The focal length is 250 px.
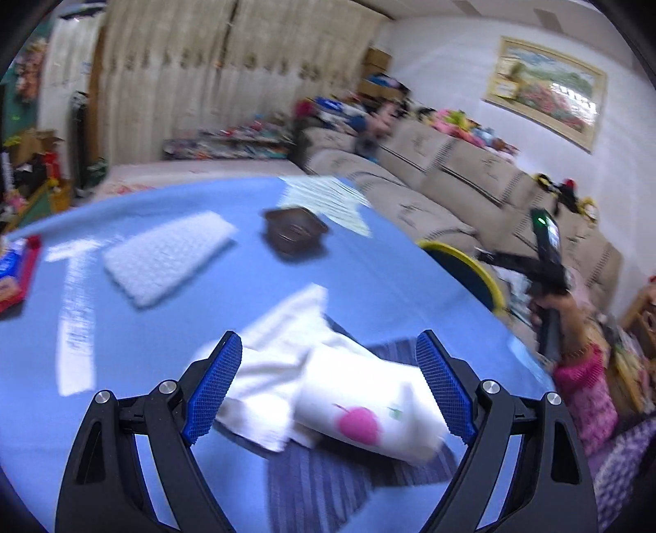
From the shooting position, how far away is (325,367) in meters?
0.135

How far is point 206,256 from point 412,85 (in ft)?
9.178

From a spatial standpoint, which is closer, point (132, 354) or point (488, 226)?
point (132, 354)

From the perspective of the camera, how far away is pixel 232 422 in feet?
0.434

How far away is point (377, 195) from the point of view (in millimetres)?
1418

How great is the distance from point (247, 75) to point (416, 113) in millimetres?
1741

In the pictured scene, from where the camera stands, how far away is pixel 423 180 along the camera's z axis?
1.745 meters

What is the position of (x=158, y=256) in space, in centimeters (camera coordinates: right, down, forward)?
(-16.1, -1.3, 20.3)

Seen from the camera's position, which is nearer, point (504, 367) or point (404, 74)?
point (504, 367)

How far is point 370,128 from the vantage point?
2115 millimetres

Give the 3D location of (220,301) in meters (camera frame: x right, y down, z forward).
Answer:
(-0.095, 0.028, 0.211)

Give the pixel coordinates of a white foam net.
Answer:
(168,254)

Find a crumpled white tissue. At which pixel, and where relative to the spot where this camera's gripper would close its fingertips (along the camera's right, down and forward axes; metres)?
(279,369), offset (-0.032, 0.032, 0.030)

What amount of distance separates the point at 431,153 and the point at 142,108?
2664mm

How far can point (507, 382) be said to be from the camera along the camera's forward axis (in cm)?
21.8

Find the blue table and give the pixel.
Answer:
[164, 328]

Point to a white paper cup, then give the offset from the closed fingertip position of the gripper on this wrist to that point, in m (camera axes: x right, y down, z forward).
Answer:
(369, 414), offset (0.023, 0.041, -0.013)

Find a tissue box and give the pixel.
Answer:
(8, 275)

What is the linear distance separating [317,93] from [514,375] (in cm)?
299.8

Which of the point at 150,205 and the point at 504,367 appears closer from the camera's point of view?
the point at 504,367

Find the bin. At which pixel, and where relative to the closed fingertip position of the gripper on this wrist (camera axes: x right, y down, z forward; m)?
(463, 263), offset (0.330, -0.054, 0.414)

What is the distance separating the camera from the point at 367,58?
213.7 centimetres

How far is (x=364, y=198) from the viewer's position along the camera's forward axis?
0.474 m
